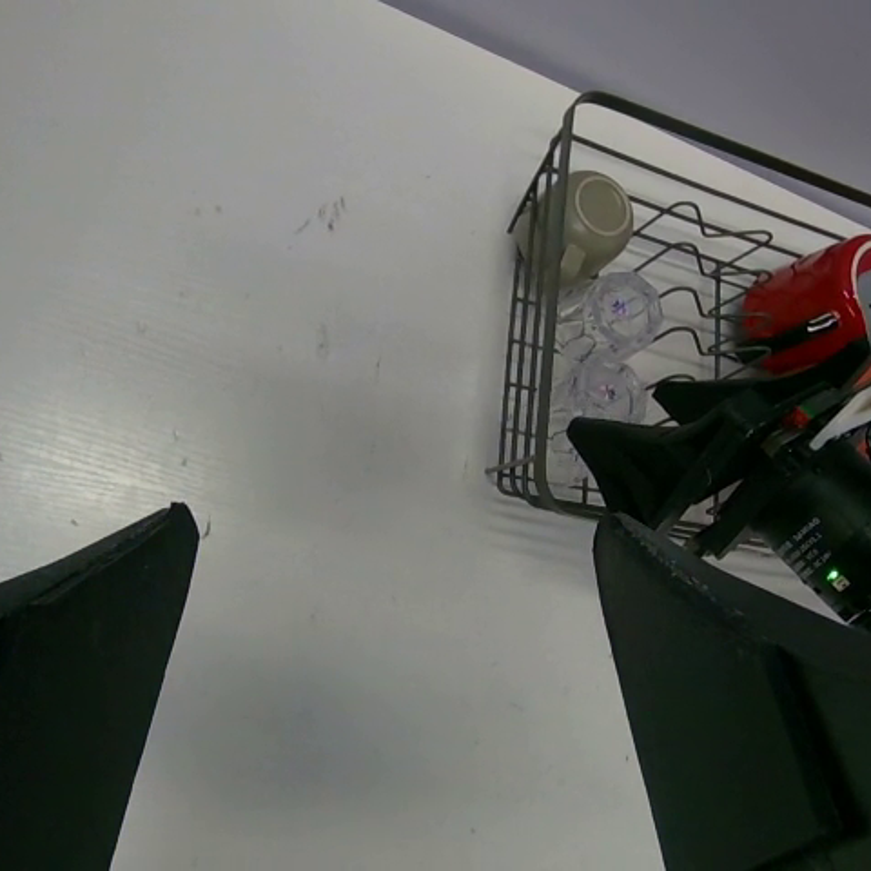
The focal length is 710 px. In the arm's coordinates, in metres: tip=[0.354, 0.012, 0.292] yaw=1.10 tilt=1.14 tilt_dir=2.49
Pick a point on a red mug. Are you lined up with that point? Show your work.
Red mug: at (808, 313)
Spot straight below the gripper: (234, 570)
Gap right in the image ≈ 0.364 m
Gap up in the image ≈ 0.182 m
Image right, in the arm's axes = (cos(yaw), sin(yaw)) = (cos(1.10), sin(1.10)) = (0.454, 0.891)
Image up, in the arm's axes = (-sin(yaw), cos(yaw)) = (-0.891, 0.454)
Move = gap right · image right + gap up · image up = 0.364 · (0.454, 0.891) + 0.182 · (-0.891, 0.454) = (0.003, 0.407) m
New position = tip + move = (0.354, 0.012) + (0.003, 0.407) = (0.357, 0.419) m
Distance to move = √(0.003² + 0.407²) = 0.407 m
Lined up (within 0.02 m)? 0.407 ≥ 0.02, so no
